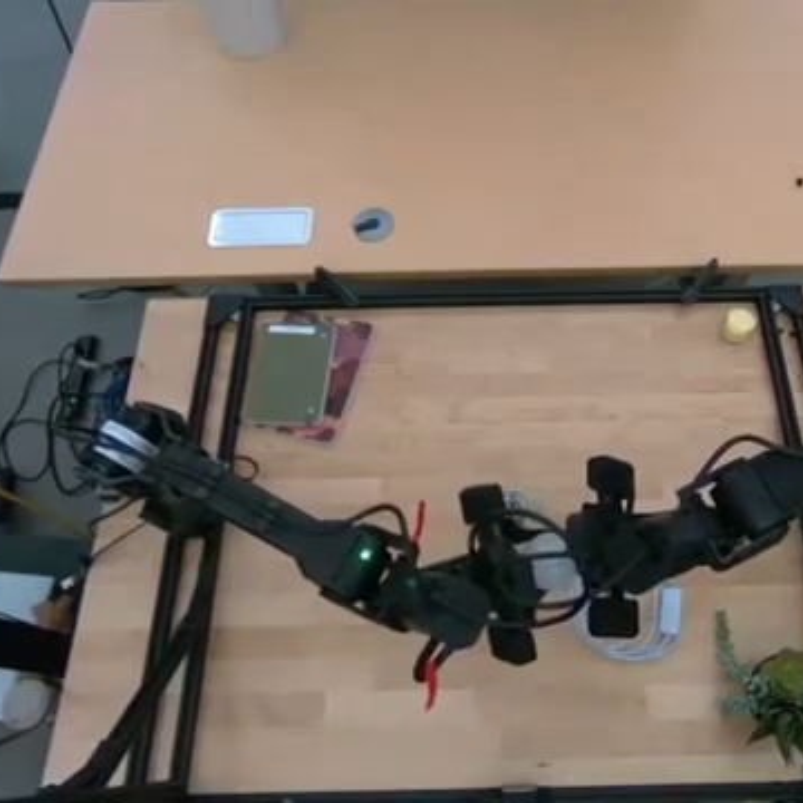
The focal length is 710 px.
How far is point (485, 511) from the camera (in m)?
0.73
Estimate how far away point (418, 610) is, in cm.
61.2
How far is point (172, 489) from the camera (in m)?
0.63
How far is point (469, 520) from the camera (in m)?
0.76
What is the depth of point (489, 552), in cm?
67.2
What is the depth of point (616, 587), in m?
0.73
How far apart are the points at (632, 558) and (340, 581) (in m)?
0.27
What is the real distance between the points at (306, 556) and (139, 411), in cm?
22.1
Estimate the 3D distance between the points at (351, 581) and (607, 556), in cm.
24.3
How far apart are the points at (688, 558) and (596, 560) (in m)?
0.09
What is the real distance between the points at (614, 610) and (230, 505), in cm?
38.1
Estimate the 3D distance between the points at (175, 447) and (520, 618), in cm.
37.6
